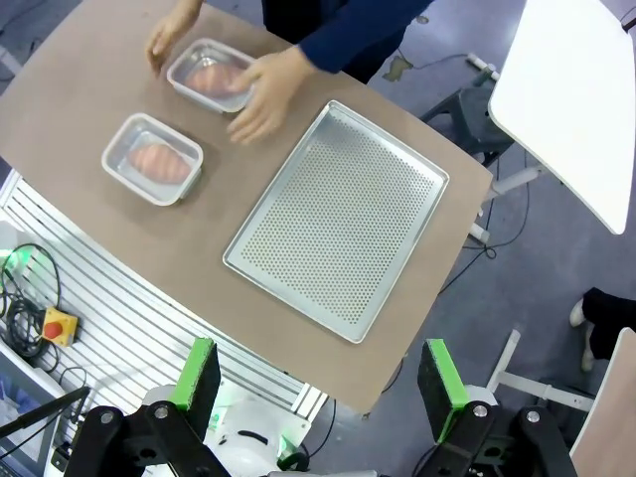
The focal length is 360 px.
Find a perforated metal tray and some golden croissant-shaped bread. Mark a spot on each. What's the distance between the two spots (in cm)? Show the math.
Perforated metal tray: at (328, 238), depth ≈ 69.1 cm
Golden croissant-shaped bread: at (160, 163), depth ≈ 62.6 cm
Offset in the image plane ≈ 34.9 cm
Depth offset = 69.1 - 62.6 = 6.5 cm
Distance = √(offset in the image plane² + depth offset²) = √(34.9² + 6.5²) = 35.5 cm
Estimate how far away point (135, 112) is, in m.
0.67
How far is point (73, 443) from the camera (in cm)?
66.1
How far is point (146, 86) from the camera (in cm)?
68.0
